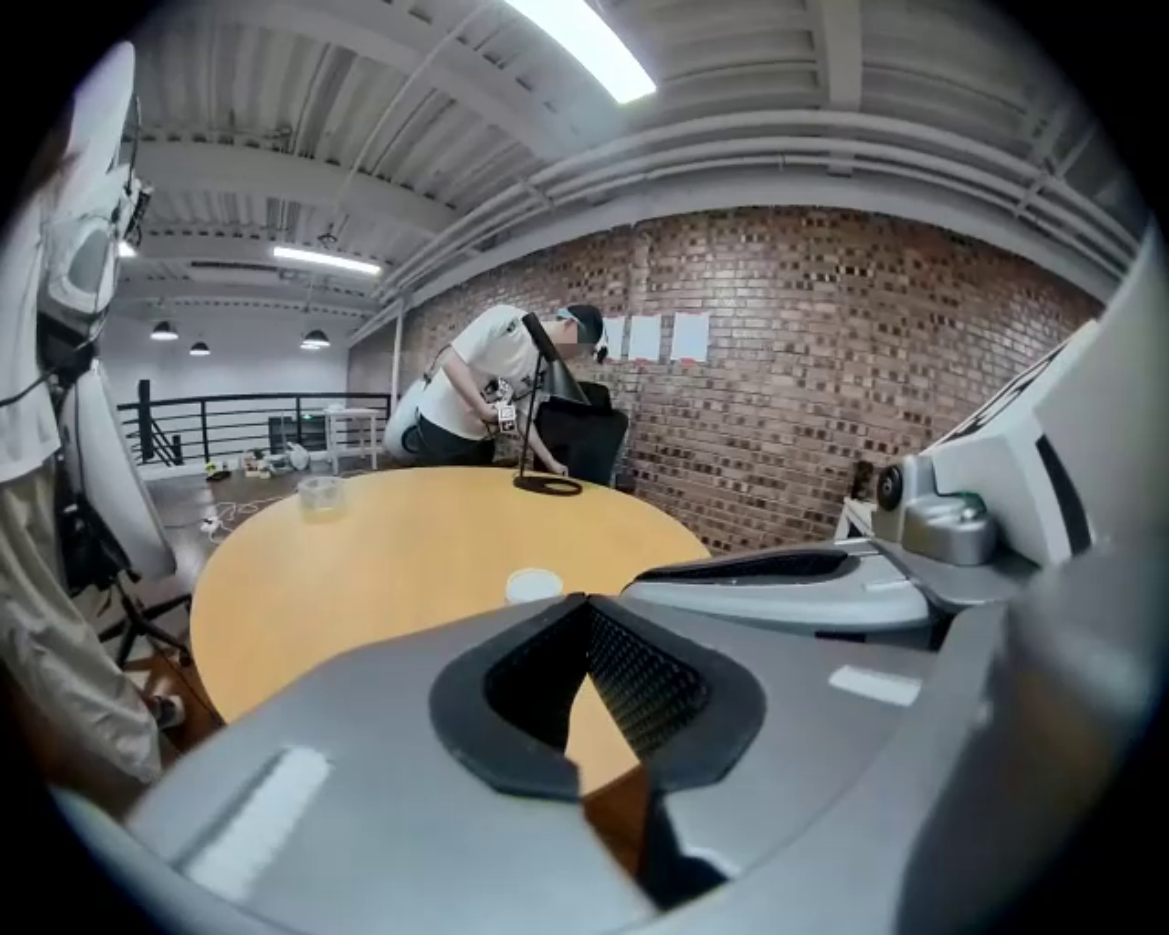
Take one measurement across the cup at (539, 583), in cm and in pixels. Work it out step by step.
Physical span ≈ 5.6 cm
Opposite edges: (507, 588), (561, 580)
Span in the image = √((561 - 507)² + (588 - 580)²) = 55 px
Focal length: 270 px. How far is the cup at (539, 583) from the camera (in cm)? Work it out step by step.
Distance from the camera = focal length × physical span / span in the image = 270 × 5.6 / 55 = 27.5 cm
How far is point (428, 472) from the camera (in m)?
0.897
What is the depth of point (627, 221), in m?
1.674
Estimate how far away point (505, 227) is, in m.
2.081
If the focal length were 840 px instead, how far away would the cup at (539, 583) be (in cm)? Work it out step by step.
Distance from the camera = focal length × physical span / span in the image = 840 × 5.6 / 55 = 85.5 cm
